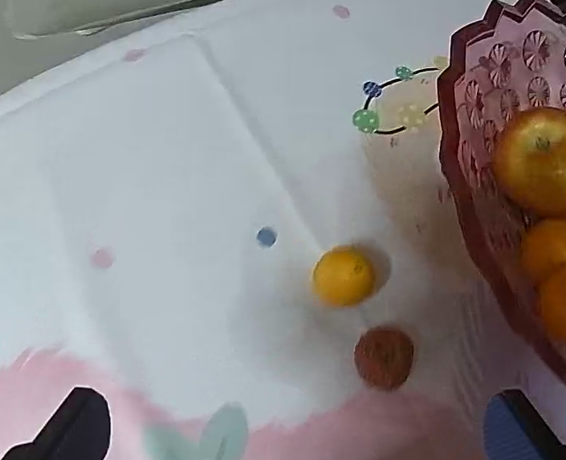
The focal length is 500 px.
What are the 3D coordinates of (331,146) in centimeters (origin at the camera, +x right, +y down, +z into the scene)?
(2.9, -5.1, 29.6)

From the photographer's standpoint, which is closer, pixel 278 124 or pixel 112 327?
pixel 112 327

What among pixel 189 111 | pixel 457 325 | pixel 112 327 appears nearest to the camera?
pixel 112 327

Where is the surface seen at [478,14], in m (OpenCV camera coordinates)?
(0.158, -0.179, 0.356)

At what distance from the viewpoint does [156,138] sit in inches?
11.14

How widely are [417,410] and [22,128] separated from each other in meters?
0.29

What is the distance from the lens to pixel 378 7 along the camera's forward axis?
340 millimetres

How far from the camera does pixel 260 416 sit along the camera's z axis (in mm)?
241

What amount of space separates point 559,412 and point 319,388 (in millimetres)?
157

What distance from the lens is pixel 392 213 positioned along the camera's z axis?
0.29 meters

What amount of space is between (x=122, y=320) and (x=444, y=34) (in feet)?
0.98

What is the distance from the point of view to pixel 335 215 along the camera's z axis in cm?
28.2

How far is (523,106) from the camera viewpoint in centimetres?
30.3

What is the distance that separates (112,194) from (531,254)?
23.5 centimetres

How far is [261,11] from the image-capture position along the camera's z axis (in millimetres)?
324

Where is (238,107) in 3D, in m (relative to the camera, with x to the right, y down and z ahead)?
(-0.027, -0.075, 0.296)

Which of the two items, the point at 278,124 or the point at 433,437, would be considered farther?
the point at 278,124

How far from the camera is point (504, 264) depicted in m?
0.22

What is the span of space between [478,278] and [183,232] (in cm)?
17.5

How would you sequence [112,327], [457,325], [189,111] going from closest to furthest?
[112,327]
[457,325]
[189,111]

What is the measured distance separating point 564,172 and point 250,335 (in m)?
0.19

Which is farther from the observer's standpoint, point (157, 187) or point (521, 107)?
point (521, 107)

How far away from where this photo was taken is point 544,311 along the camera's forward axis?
216mm
